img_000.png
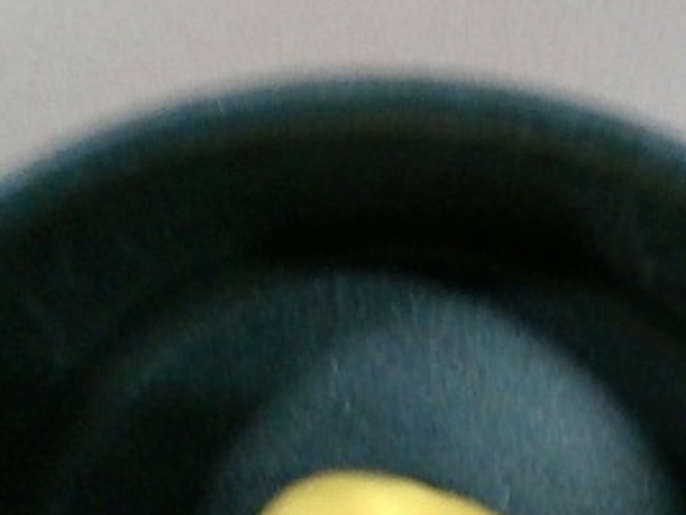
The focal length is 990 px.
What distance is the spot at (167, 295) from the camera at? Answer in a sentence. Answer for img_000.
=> It's about 18.5 cm away.
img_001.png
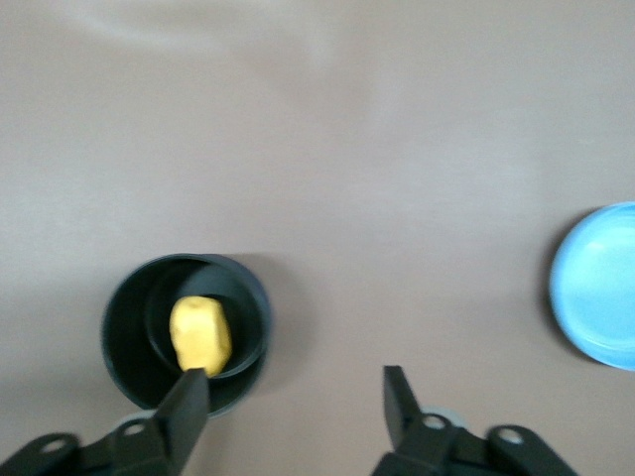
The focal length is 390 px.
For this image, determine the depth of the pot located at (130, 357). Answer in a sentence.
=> It's roughly 41.6 cm from the lens.
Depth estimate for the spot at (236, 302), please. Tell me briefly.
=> 46.8 cm, roughly.
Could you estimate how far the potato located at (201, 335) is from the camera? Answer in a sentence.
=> Its depth is about 41.4 cm.
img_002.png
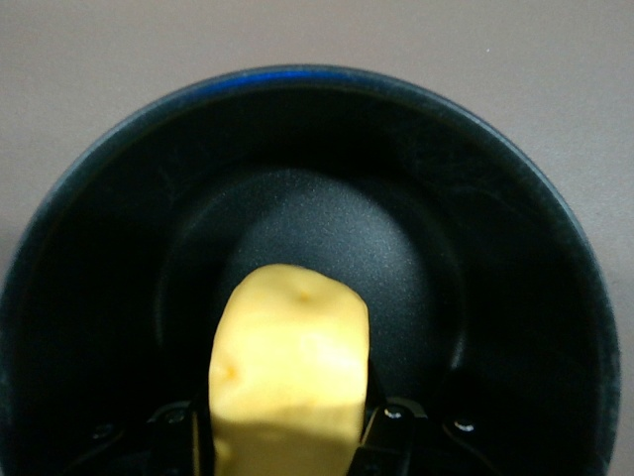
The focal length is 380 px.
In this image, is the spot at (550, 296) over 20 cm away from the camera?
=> No.
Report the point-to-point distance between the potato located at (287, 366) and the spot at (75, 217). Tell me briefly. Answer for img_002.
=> Straight line: 7.6 cm.
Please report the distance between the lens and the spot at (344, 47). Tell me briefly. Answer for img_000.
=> Around 20.6 cm.
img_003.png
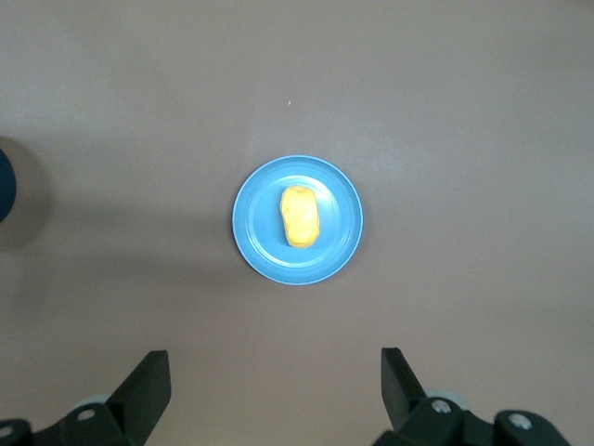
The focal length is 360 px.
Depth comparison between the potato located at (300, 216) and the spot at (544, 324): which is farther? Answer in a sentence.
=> The spot at (544, 324), it's more distant.
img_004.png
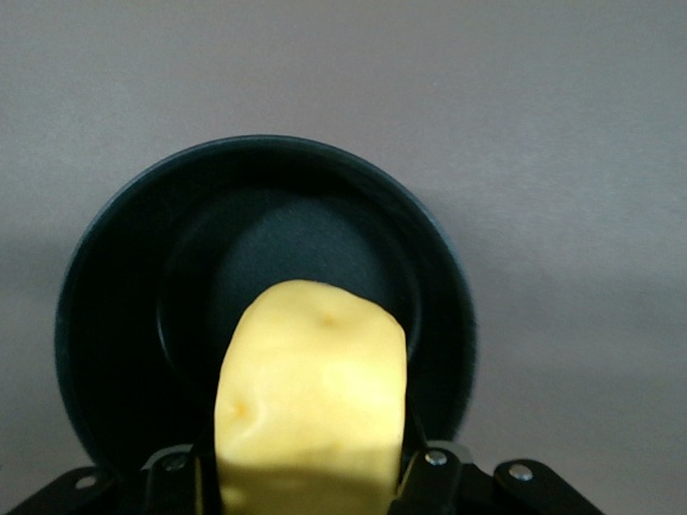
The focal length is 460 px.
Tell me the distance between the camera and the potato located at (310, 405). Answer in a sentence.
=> The depth is 12.0 cm.
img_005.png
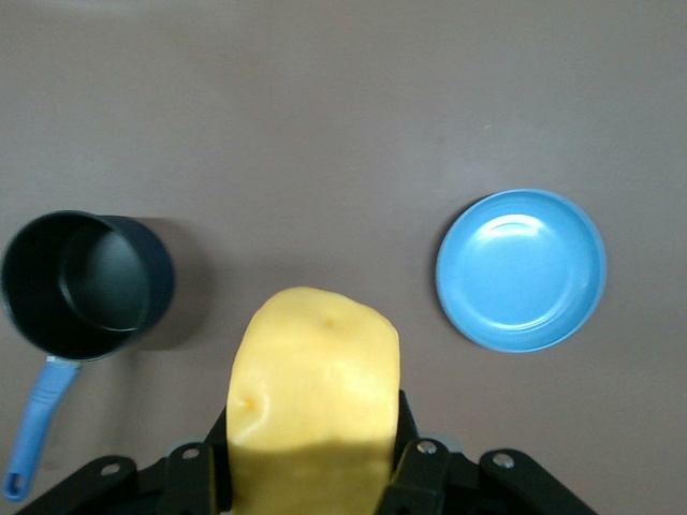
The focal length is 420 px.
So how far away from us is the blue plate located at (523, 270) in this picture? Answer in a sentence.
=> I'd estimate 51.2 cm.
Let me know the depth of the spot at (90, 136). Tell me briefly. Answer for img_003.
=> 53.8 cm, roughly.
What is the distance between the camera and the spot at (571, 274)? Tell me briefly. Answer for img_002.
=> Approximately 10.6 cm.
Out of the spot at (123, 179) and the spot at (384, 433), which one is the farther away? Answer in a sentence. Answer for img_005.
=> That's the spot at (123, 179).
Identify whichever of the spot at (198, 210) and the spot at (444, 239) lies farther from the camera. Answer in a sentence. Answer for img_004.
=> The spot at (198, 210) sits farther back.
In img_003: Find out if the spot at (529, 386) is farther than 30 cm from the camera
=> Yes.
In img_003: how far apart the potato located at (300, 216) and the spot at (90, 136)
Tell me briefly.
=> Close to 34.0 cm.
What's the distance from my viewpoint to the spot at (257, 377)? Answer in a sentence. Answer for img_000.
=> It's 19.7 cm away.
